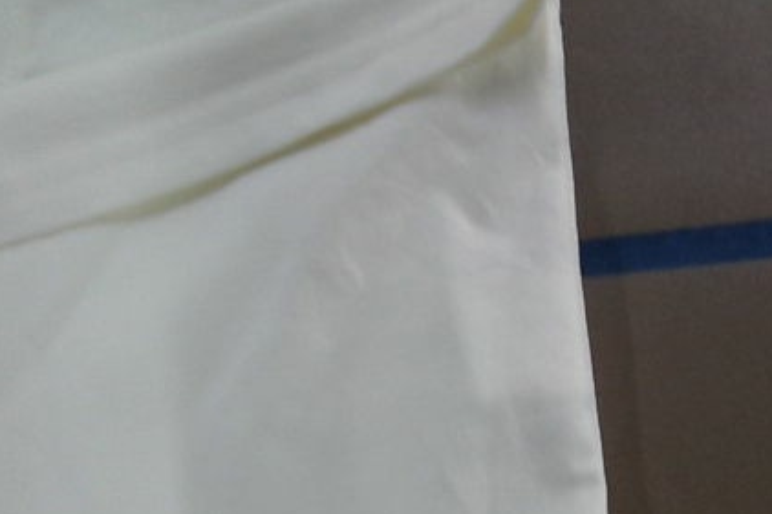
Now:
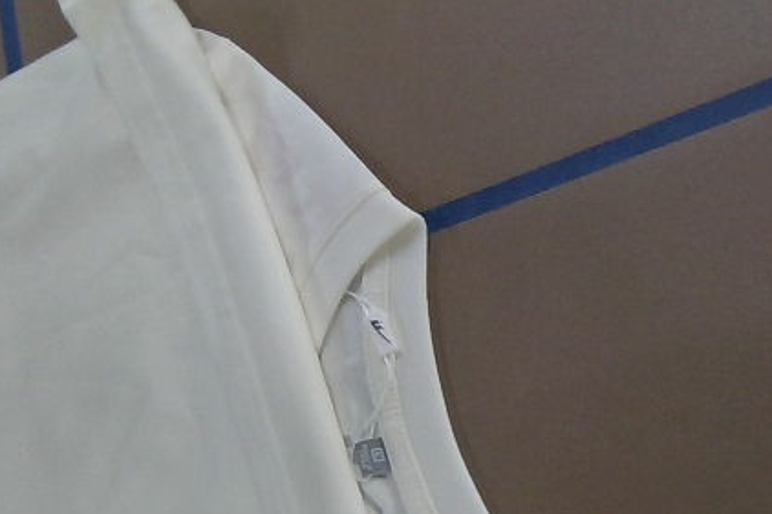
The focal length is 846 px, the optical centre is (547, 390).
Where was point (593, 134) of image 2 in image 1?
[659, 215]
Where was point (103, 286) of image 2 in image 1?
out of view
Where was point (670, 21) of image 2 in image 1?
out of view
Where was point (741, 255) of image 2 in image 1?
out of view
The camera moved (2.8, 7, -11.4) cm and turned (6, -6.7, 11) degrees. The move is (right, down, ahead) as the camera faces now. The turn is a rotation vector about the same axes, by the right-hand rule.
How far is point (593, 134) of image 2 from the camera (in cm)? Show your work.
Same point in image 1: (659, 215)
Lens distortion: small
Corrected for the turn = (659, 215) rotated by (-6, 6.7, -11) degrees = (731, 275)
Parallax in y = 275 − 134 = 141 px
Pixels from centre = 275 − 390 = -115 px
Depth = (focal length × move down − pixels from centre × move ahead) ÷ parallax = (846 × 7 − (-115) × (-11.4)) ÷ 141 = (5922 − 1311) ÷ 141 = 4611 ÷ 141 = 32.7 cm
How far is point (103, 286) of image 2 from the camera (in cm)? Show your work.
Same point in image 1: out of view, so can't triangulate
Depth by eye ≈ 38.3 cm
